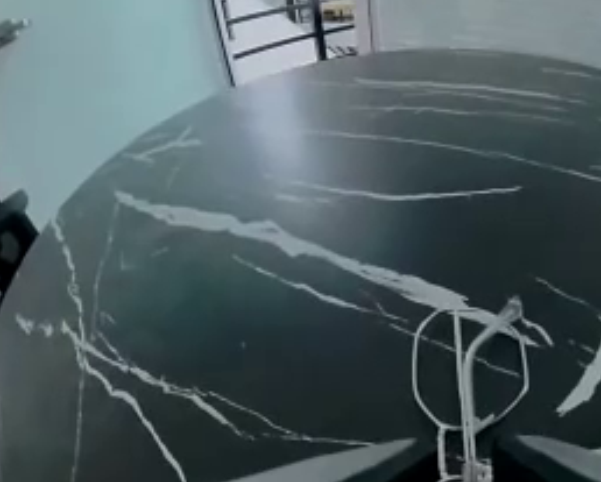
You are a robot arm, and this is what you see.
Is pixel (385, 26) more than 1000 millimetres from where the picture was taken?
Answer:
no
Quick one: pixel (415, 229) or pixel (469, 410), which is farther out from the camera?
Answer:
pixel (415, 229)
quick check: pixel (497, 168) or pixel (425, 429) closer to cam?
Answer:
pixel (425, 429)
